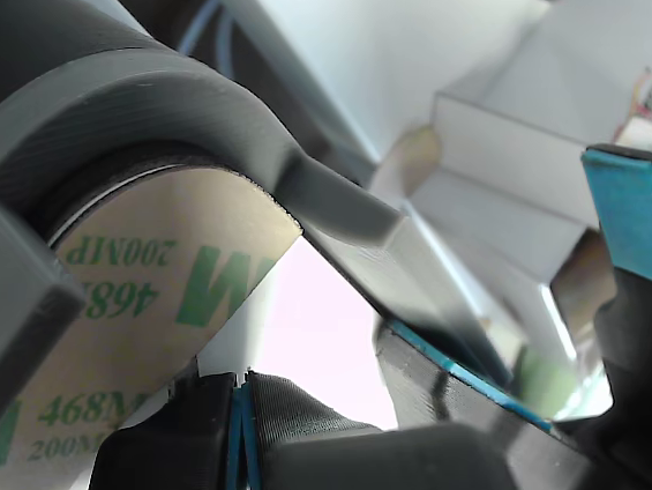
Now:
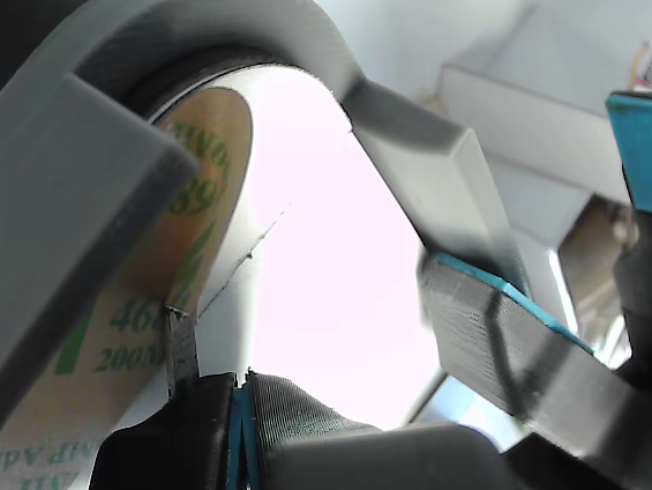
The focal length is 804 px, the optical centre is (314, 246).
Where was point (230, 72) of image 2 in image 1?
[140, 178]
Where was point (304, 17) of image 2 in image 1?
[229, 105]
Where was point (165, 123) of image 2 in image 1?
[71, 237]
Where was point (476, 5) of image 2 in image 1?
[471, 31]
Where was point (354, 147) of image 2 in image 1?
[290, 232]
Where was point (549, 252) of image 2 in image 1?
[541, 287]
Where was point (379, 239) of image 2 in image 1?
[326, 315]
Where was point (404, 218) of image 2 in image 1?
[354, 292]
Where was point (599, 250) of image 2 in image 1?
[598, 279]
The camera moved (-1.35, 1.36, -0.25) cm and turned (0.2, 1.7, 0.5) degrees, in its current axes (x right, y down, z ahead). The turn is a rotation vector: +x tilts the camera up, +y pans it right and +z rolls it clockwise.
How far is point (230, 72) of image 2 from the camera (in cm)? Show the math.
In image 1: (140, 178)
Lens distortion: small
With the camera's turn undone = (140, 178) rotated by (-0.2, -1.7, -0.5) degrees = (114, 182)
Parallax in x = 114 - 230 = -116 px
Pixels from centre = 114 - 314 = -200 px
Depth = (focal length * move right - pixels from centre * move ahead) / parallax = (804 * (-1.35) - (-200) * (-0.25)) / (-116) = (-1085.4 - 50) / (-116) = -1135.4 / (-116) = 9.8 cm
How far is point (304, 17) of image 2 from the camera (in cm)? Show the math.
In image 1: (229, 105)
Lens distortion: too large to triangulate
Estimated depth ≈ 10.9 cm
